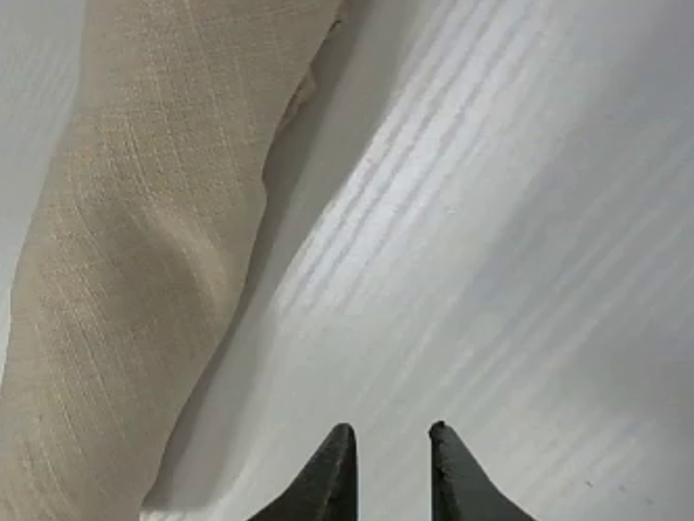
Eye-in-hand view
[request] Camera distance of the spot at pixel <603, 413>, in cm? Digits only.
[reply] 18
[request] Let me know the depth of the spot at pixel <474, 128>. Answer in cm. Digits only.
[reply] 18
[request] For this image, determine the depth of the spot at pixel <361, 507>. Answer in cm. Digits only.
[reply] 22
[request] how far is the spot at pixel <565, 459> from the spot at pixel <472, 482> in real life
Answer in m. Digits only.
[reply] 0.08
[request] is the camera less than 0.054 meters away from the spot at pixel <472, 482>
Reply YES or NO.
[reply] NO.
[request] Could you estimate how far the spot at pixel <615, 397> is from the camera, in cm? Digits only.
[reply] 18
